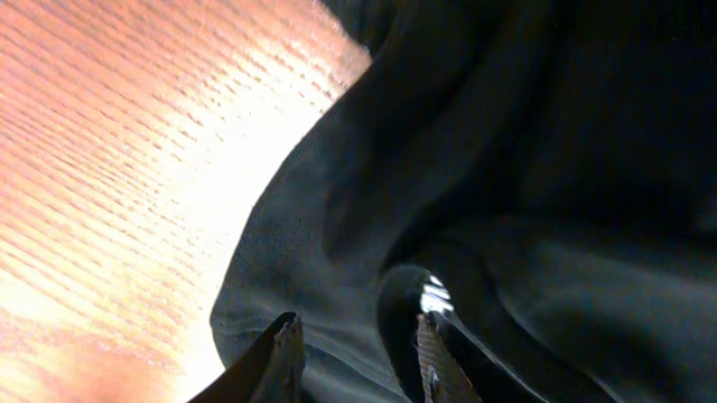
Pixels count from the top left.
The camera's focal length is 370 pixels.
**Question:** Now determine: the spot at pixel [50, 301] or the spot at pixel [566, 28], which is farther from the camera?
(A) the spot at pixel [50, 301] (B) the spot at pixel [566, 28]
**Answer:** A

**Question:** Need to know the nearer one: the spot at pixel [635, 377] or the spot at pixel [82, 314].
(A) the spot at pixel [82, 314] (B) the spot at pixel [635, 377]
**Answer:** B

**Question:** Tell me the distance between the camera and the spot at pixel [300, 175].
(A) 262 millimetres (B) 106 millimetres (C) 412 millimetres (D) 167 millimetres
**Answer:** B

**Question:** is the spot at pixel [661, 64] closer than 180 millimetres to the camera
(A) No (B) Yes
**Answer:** B

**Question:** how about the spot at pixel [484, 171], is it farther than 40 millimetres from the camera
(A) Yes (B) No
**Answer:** A

